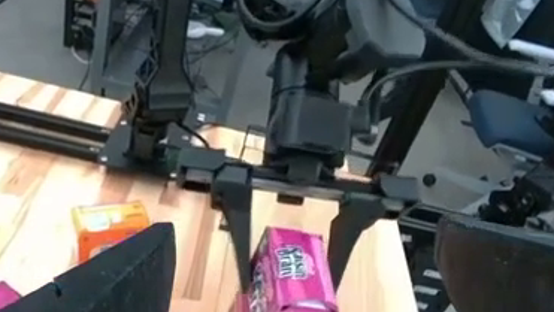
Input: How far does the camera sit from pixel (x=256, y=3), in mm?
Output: Roughly 423 mm.
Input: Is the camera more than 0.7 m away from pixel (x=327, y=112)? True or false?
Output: false
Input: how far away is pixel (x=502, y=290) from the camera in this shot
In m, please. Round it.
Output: Depth: 0.08 m.
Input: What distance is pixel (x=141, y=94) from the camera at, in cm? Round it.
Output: Estimated at 69 cm.
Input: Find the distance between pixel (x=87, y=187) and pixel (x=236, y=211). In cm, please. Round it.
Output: About 42 cm, straight-line.
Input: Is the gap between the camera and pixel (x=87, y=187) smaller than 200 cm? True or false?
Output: true
